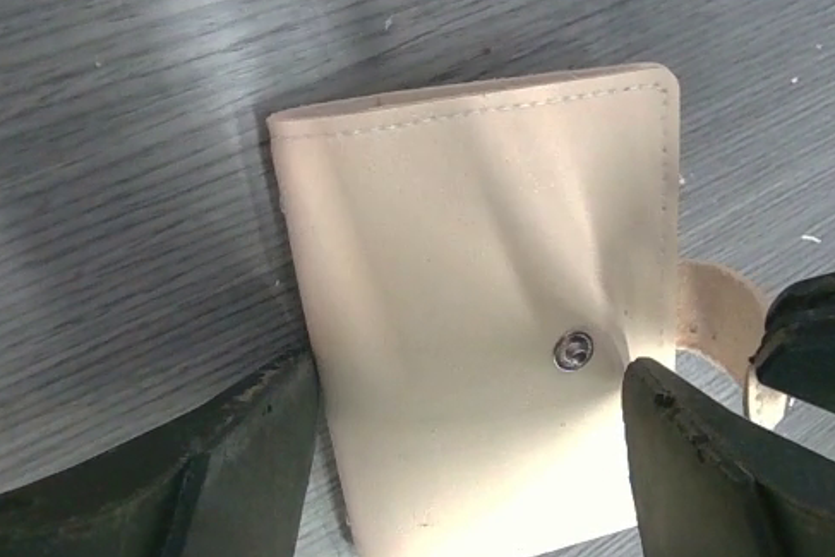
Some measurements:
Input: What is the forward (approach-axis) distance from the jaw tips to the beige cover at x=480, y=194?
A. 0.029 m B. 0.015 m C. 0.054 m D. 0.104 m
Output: B.
